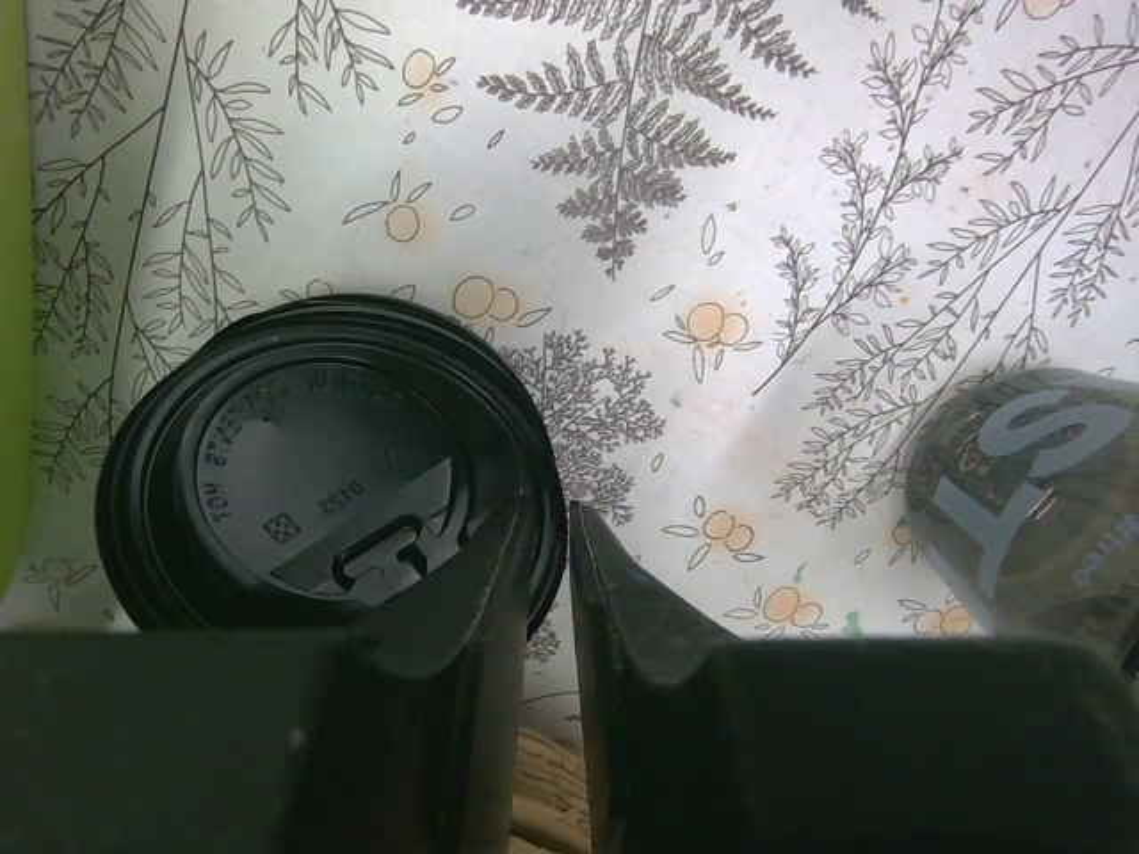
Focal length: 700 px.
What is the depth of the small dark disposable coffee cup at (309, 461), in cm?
14.9
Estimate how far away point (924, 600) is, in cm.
22.0
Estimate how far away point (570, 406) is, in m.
0.187
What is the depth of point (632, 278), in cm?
17.6
